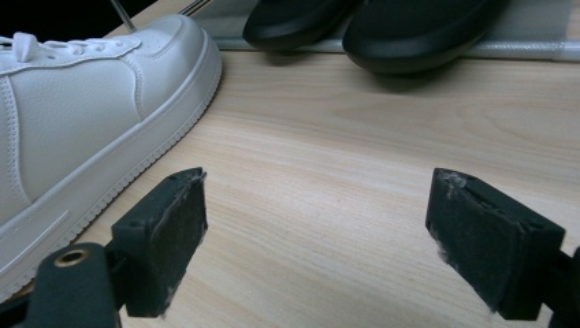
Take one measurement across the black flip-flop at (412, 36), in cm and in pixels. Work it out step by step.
Actual span ~ 8.3 cm
Edge pixels: (344, 36), (482, 36)
Apparent span = 482 - 344 = 138 px
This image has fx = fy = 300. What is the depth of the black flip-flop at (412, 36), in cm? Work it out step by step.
Depth = focal length * actual span / apparent span = 300 * 8.3 / 138 = 18.0 cm
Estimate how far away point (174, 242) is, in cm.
7.5
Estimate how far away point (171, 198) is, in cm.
7.6
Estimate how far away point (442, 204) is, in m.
0.085
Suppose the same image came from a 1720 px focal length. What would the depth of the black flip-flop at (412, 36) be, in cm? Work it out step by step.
Depth = focal length * actual span / apparent span = 1720 * 8.3 / 138 = 103.4 cm
